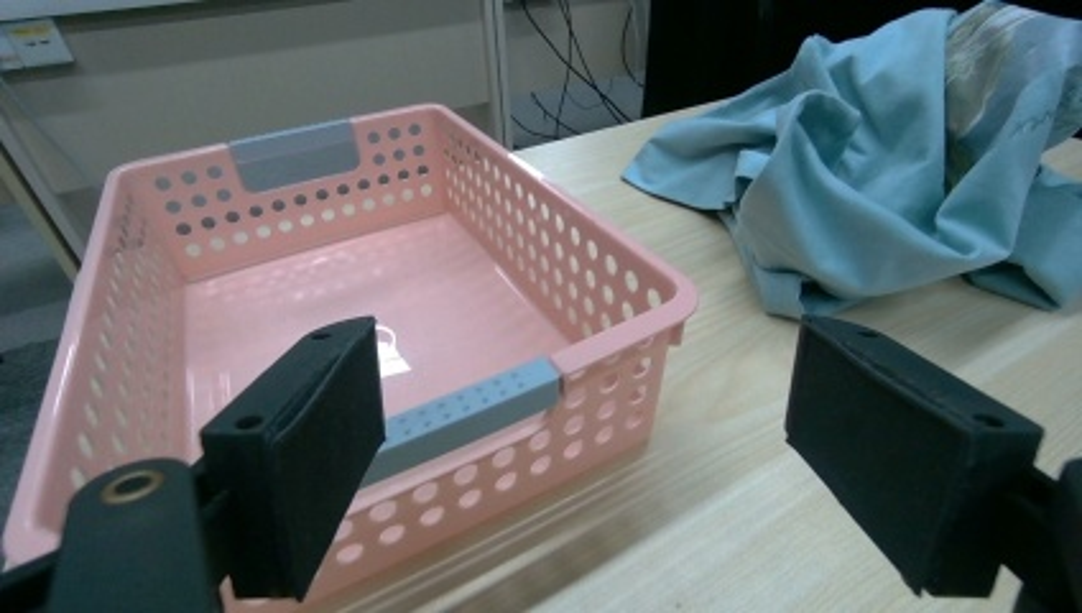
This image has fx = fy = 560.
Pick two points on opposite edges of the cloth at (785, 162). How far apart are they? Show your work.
Real span ≈ 27.6 cm
Opposite edges: (628, 167), (1039, 155)
Span in the image = √((1039 − 628)² + (167 − 155)²) = 411 px
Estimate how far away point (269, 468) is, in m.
0.064
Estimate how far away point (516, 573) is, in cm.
20.7
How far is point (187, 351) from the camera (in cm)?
31.9
